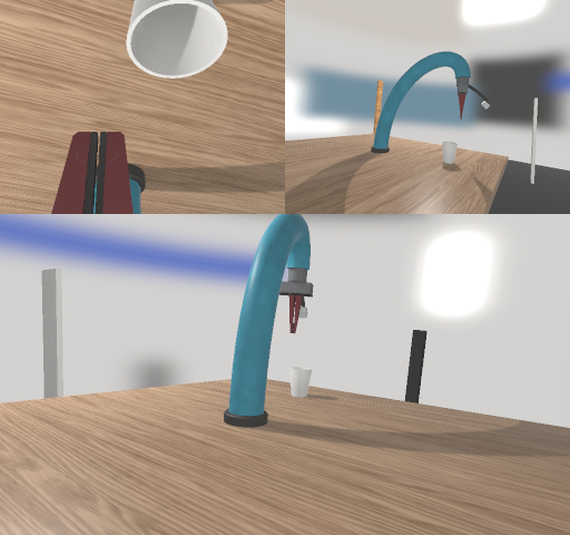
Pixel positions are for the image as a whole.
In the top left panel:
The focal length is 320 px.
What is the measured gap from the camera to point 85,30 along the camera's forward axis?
1.018ft

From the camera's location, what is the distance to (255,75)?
366mm

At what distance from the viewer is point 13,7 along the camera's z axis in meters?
0.287

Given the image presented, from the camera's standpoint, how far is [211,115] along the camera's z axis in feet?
1.381

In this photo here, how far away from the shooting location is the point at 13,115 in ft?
1.350
